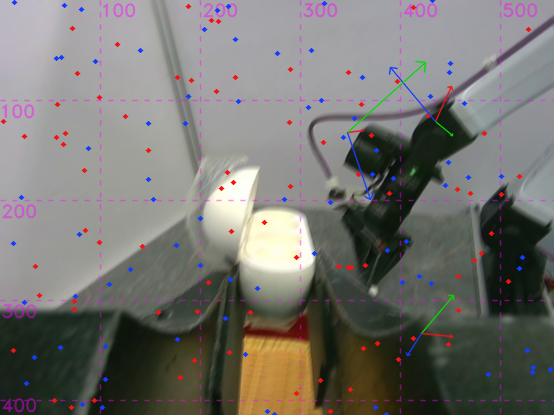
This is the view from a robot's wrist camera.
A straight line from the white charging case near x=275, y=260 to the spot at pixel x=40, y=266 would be 71.0 cm long.
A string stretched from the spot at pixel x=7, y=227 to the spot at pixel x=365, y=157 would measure 61.8 cm.
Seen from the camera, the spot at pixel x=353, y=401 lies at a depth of 6.3 cm.
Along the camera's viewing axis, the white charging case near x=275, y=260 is 10.4 cm out.
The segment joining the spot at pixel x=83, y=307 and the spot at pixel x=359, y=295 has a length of 67.5 cm.
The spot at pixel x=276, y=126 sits 87.2 cm from the camera.
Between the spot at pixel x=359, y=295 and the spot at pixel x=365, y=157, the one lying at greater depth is the spot at pixel x=365, y=157.
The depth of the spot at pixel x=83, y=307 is 62.0 cm.
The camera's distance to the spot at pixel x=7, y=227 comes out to 58.6 cm.
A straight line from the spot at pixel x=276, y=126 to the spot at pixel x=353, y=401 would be 84.7 cm long.
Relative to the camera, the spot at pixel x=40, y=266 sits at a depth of 63.8 cm.
